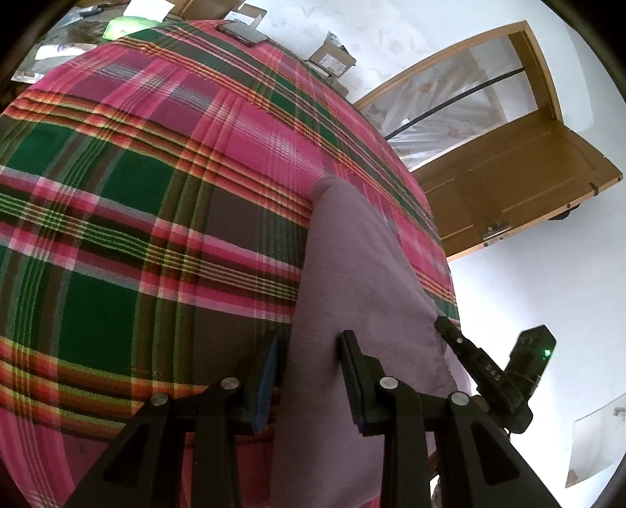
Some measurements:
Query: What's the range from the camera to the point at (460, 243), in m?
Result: 1.087 m
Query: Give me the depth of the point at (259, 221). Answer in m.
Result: 0.152 m
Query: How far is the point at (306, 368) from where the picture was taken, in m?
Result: 0.115 m
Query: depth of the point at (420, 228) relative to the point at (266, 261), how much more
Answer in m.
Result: 0.312 m
